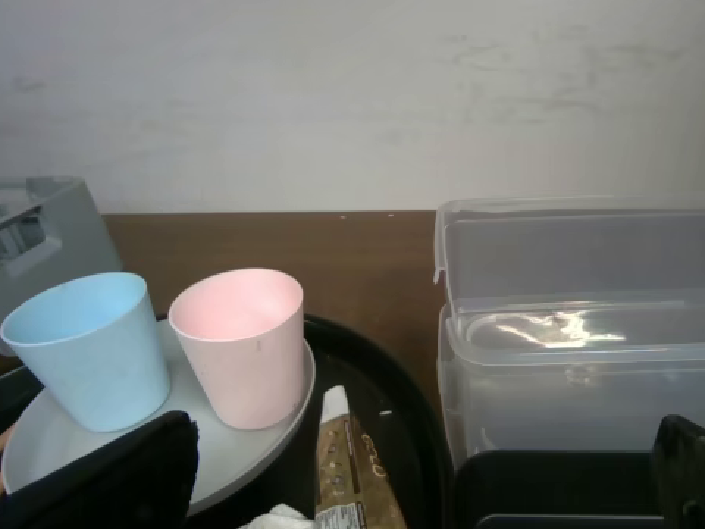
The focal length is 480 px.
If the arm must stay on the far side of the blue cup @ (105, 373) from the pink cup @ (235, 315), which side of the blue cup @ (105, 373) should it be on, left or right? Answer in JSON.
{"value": "left"}
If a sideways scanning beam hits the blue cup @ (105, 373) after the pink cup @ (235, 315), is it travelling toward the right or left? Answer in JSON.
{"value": "left"}
